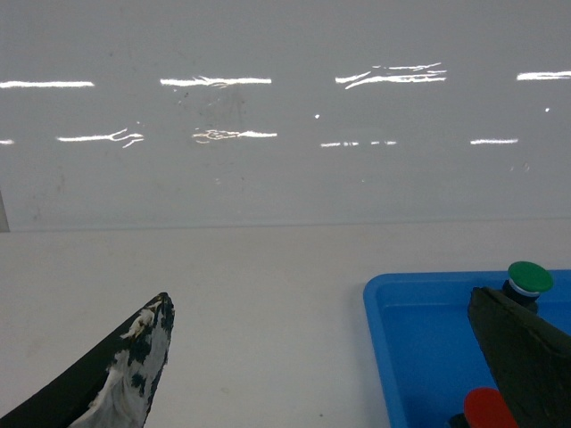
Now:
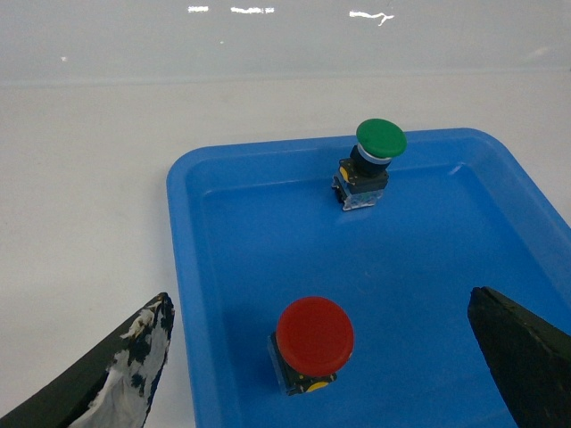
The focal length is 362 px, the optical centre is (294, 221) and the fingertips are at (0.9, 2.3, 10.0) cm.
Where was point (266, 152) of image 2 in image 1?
[431, 280]
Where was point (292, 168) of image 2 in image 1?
[451, 294]
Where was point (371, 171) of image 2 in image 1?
[522, 301]
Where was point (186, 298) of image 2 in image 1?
[385, 382]
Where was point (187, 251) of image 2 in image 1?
[382, 348]
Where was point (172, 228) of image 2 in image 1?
[370, 329]
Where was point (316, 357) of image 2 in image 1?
out of view
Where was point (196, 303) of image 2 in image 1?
[393, 387]
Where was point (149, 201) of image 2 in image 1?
[346, 308]
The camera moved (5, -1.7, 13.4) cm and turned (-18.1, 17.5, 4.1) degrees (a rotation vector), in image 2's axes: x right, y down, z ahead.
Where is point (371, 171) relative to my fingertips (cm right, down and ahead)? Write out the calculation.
Match in image 1: (522, 301)
Lens distortion: small, but the parallax is too slight for a reliable depth
Depth by eye ~ 28.5 cm
Right of the camera = (x - centre x) * depth / focal length = (371 - 294) * 28.5 / 362 = 6.1 cm
Down from the camera = (y - centre y) * depth / focal length = (171 - 221) * 28.5 / 362 = -3.9 cm
From the fingertips = (right, down, depth) - fingertips = (6.1, -3.9, 28.5) - (0.9, 2.3, 10.0) = (5.2, -6.2, 18.5) cm
Between the fingers? no
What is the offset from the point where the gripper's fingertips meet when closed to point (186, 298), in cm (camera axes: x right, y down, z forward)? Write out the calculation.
Match in image 1: (385, 382)
Lens distortion: small
With the camera's turn undone = (385, 382) rotated by (18.1, -17.5, -4.1) degrees = (275, 253)
Disparity in x = 275 - 186 = 89 px
Pixels from centre = 275 - 294 = -19 px
Depth = (focal length * move right - pixels from centre * move ahead) / disparity = (362 * 5 - (-19) * 13.4) / 89 = (1810 - (-254.6)) / 89 = 2064.6 / 89 = 23.2 cm
Right of the camera = (x - centre x) * depth / focal length = (186 - 294) * 23.2 / 362 = -6.9 cm
Down from the camera = (y - centre y) * depth / focal length = (298 - 221) * 23.2 / 362 = 4.9 cm
From the fingertips = (right, down, depth) - fingertips = (-6.9, 4.9, 23.2) - (0.9, 2.3, 10.0) = (-7.8, 2.6, 13.2) cm
Between the fingers? no
